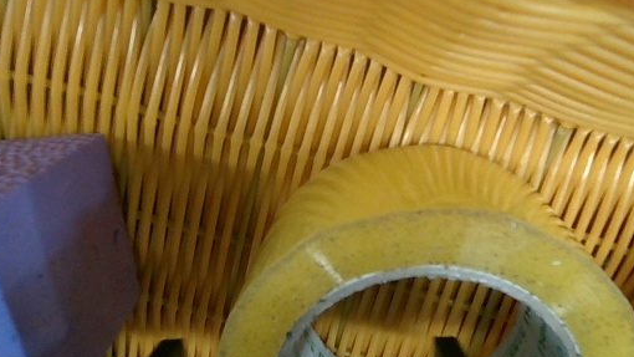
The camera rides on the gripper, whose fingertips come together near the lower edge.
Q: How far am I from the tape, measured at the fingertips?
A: approx. 8.1 centimeters
